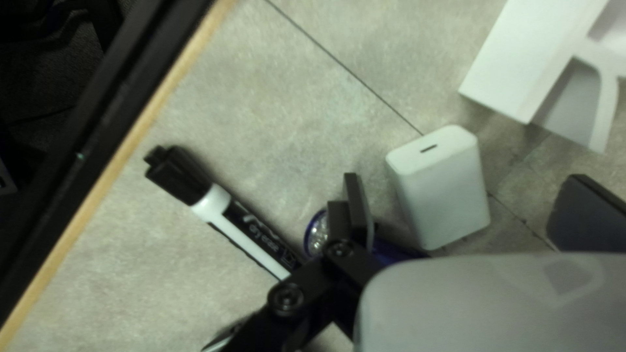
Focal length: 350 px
For a 0.73 inches opening, is the white charger narrow enough? True or false?
False.
Length of the white charger, in inches?
2.3 inches.
distance camera the marker
I need it in inches.
5.7 inches.
